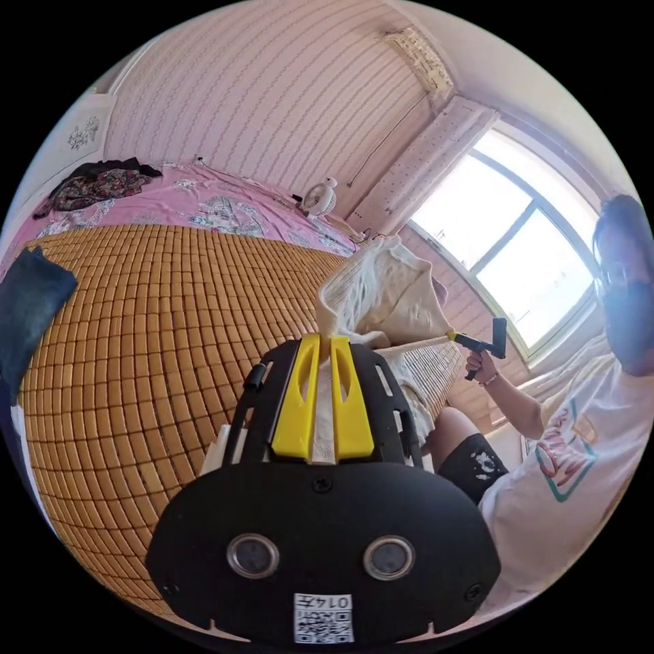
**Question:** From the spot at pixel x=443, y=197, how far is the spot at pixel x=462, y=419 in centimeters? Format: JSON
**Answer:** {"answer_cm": 203}

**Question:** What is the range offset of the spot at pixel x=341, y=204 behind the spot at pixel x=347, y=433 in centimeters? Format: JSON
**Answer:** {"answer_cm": 165}

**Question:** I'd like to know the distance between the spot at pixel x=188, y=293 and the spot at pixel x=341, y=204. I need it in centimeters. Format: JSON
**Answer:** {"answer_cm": 194}

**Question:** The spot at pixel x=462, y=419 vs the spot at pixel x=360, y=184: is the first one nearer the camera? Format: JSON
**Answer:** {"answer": true}

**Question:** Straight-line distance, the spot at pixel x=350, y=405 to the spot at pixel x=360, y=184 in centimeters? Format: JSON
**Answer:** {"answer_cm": 219}

